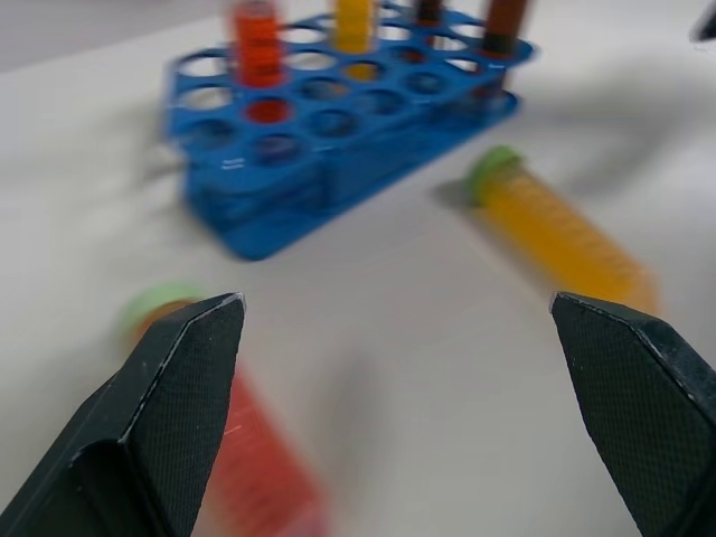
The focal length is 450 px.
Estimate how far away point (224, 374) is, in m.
0.09
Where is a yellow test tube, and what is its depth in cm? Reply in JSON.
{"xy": [573, 252], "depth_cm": 20.4}
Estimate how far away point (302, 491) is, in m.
0.14
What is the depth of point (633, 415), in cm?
7.2
